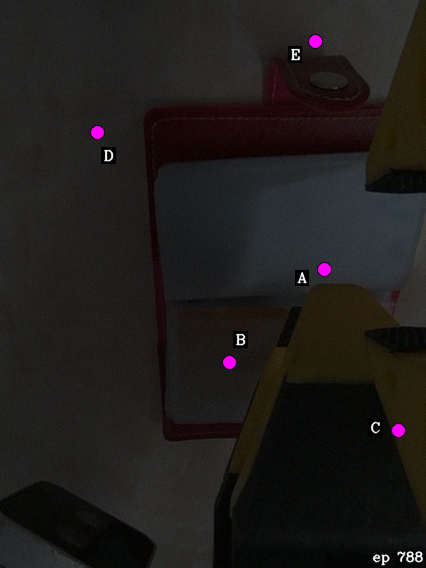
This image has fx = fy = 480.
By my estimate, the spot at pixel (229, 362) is 21.3 centimeters from the camera.
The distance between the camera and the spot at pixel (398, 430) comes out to 7.7 centimeters.
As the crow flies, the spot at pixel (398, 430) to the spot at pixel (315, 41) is 12.6 centimeters.
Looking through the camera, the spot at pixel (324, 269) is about 18.8 centimeters away.
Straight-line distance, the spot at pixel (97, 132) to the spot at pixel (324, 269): 9.9 centimeters.
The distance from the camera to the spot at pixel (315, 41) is 15.1 centimeters.
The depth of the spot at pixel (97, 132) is 16.4 centimeters.
